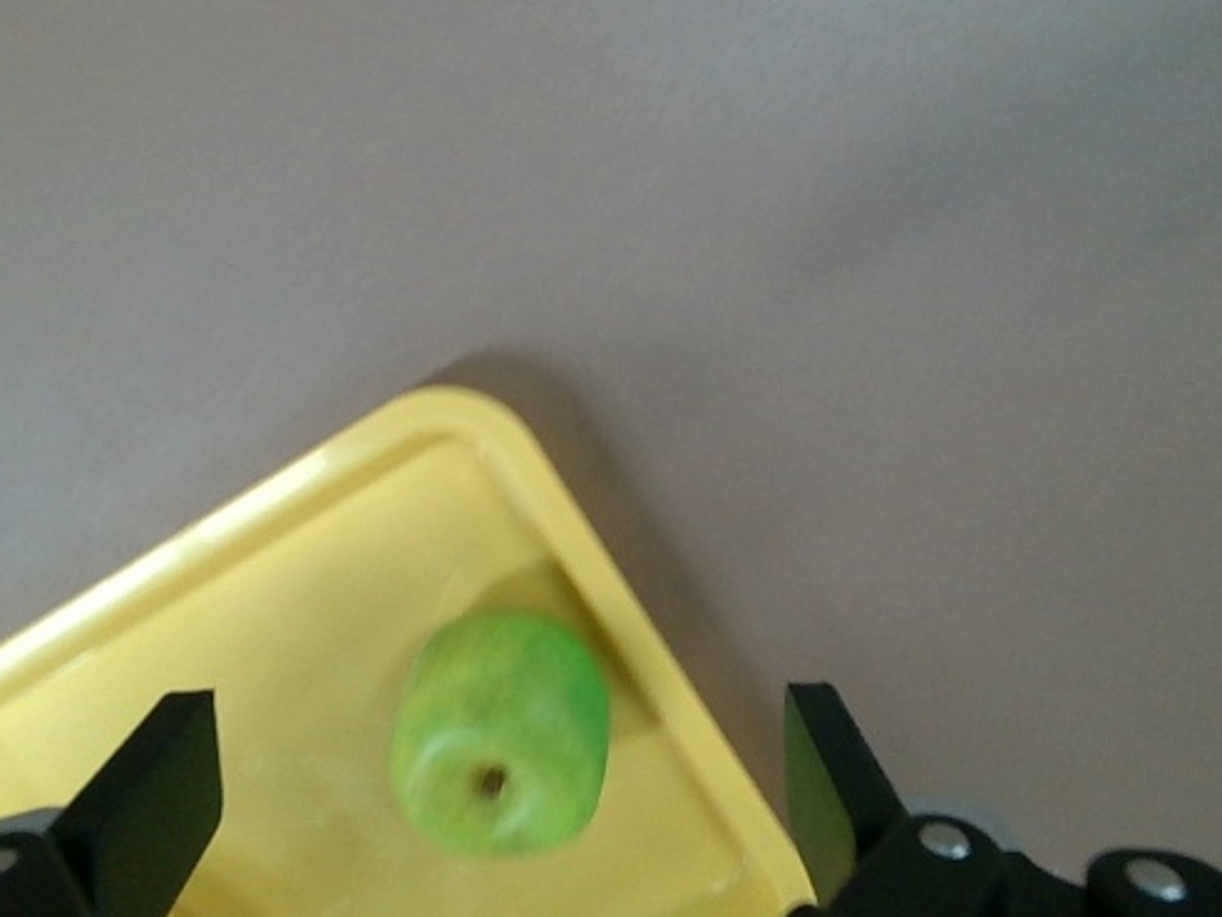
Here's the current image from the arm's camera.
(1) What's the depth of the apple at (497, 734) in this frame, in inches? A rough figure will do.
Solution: Somewhere near 12 inches.
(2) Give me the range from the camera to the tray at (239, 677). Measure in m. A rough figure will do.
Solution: Estimated at 0.38 meters.
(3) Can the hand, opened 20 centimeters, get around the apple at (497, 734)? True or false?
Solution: true
